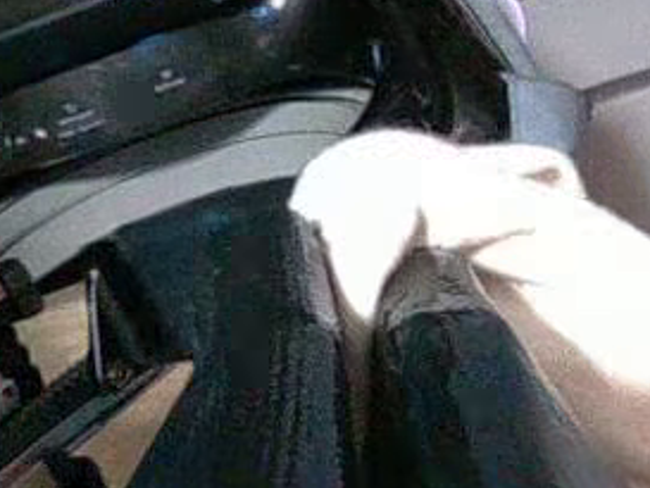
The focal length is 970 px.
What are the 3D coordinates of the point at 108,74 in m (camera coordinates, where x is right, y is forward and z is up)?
(-0.187, 0.818, 0.146)

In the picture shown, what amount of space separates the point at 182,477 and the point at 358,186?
0.128 feet

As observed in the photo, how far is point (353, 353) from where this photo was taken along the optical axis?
3.25 inches

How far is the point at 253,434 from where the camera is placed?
65 mm

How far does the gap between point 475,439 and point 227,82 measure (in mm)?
771

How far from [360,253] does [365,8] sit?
2.208ft

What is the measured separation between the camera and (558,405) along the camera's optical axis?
7.2cm

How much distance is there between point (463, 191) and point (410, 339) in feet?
0.079

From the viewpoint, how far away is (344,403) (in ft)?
0.233

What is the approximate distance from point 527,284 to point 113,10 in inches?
29.13

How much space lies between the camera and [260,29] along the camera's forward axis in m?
0.788

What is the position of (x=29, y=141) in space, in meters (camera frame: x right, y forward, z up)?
(-0.262, 0.840, 0.091)

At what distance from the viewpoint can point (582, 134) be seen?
49.7 cm

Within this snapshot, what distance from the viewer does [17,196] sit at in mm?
874

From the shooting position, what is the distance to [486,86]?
49.1cm

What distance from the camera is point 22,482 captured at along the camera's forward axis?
16.5 centimetres

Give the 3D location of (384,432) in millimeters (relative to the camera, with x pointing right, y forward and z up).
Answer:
(4, 76, -14)

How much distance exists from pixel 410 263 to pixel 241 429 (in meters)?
0.030
